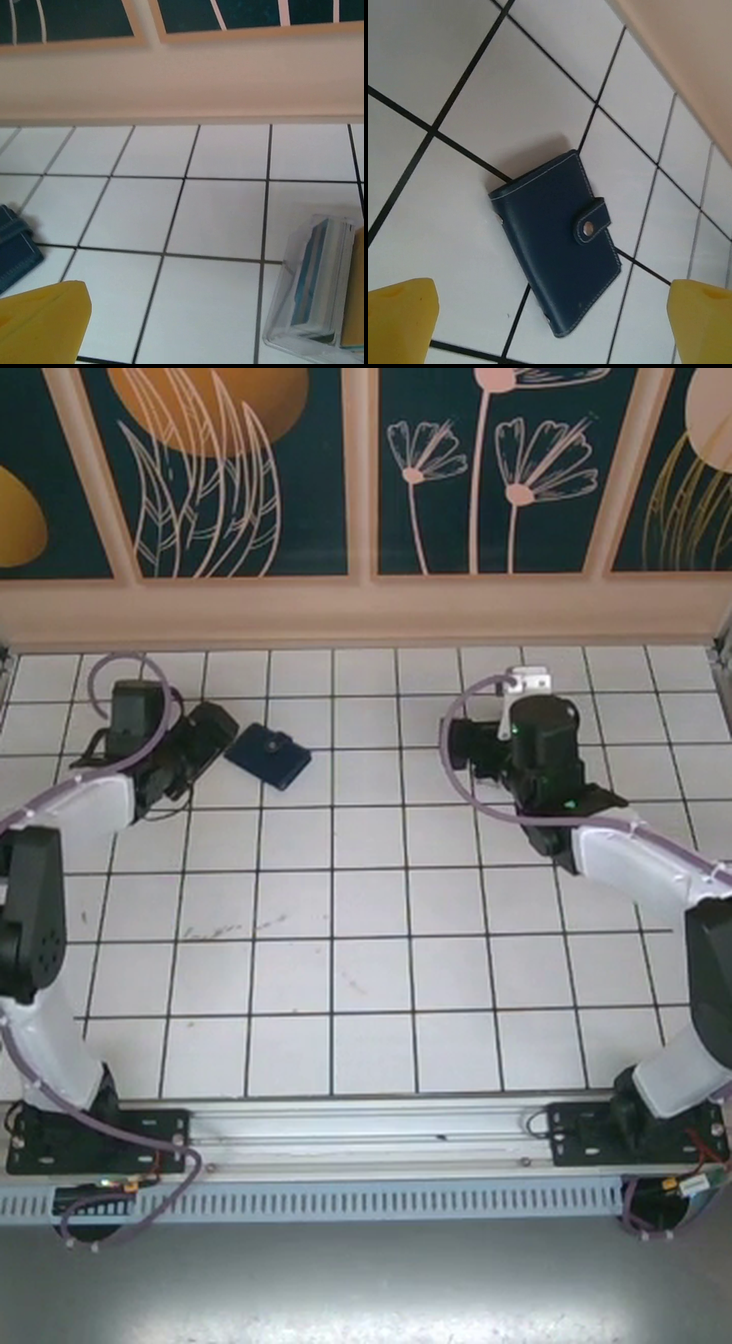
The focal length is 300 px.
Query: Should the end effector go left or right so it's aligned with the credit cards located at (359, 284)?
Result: right
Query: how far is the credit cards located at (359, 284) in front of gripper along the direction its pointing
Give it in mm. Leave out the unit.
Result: 82
